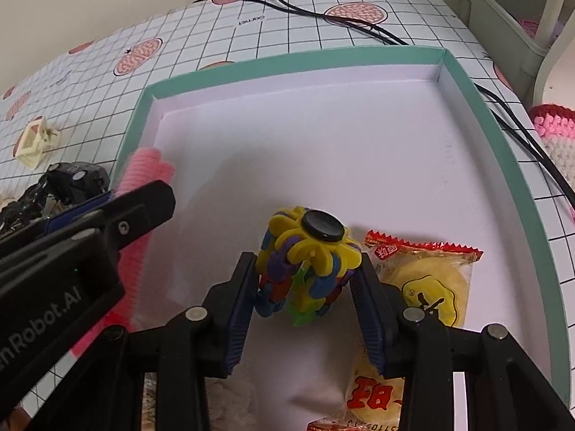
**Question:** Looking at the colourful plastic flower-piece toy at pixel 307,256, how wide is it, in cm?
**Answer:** 3.5 cm

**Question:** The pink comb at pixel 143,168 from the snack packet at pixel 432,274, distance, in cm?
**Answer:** 13.3 cm

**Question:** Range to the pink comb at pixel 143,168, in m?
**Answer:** 0.119 m

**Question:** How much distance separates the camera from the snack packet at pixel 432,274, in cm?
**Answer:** 10.2 cm

